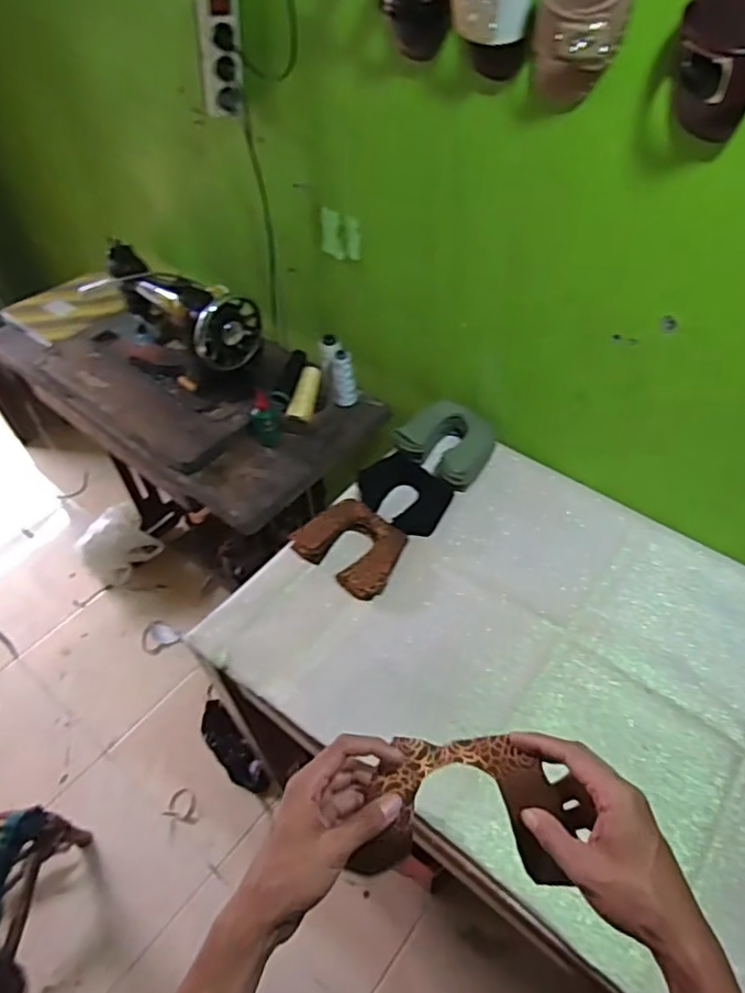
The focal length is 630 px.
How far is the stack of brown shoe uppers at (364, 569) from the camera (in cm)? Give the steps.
Endpoints: (299, 528), (383, 591)
Actual size: about 16.6 cm
Size in pixels = sqrt((383 - 299)^2 + (591 - 528)^2) = 105 px
Distance = focal length * actual size / size in pixels = 630 * 16.6 / 105 = 99.6 cm
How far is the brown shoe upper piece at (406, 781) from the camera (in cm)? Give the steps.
Endpoints: (371, 793), (592, 806)
Actual size: about 16.8 cm
Size in pixels = sqrt((592 - 371)^2 + (806 - 793)^2) = 221 px
Distance = focal length * actual size / size in pixels = 630 * 16.8 / 221 = 47.9 cm
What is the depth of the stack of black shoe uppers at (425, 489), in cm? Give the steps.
Endpoints: (363, 469), (439, 522)
Actual size: about 15.9 cm
Size in pixels = sqrt((439 - 363)^2 + (522 - 469)^2) = 93 px
Distance = focal length * actual size / size in pixels = 630 * 15.9 / 93 = 107.7 cm
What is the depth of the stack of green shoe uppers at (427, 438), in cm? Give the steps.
Endpoints: (413, 415), (485, 466)
Actual size: about 15.6 cm
Size in pixels = sqrt((485 - 413)^2 + (466 - 415)^2) = 88 px
Distance = focal length * actual size / size in pixels = 630 * 15.6 / 88 = 111.7 cm
